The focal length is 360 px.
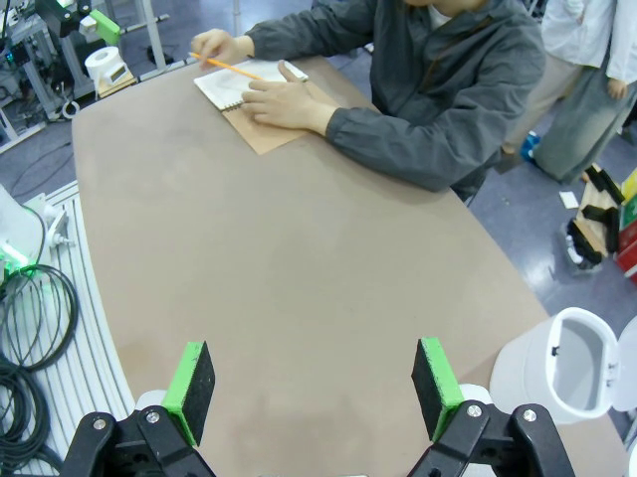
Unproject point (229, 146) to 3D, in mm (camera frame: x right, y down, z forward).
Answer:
(-161, -182, 615)

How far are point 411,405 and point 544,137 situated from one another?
6.707ft

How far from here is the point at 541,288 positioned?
5.082 feet

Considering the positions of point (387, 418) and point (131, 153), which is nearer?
point (387, 418)

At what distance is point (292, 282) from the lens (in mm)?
500

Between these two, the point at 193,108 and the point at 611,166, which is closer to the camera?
the point at 193,108

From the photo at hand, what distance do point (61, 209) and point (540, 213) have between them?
2145 mm

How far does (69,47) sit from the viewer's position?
153.7 cm

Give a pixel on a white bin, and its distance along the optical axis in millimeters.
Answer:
(572, 363), 397 millimeters

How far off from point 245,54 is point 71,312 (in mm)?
654

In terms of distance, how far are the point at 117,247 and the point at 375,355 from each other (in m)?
0.414

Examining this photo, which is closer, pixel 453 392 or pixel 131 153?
pixel 453 392

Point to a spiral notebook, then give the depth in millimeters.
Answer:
(224, 88), 691 millimeters

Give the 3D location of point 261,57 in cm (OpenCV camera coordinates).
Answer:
(-12.9, -42.6, 71.9)

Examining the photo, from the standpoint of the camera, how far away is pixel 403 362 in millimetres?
455

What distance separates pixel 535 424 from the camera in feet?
0.246

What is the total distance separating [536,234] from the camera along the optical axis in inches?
66.86

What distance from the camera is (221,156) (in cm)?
60.3

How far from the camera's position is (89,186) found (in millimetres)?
554
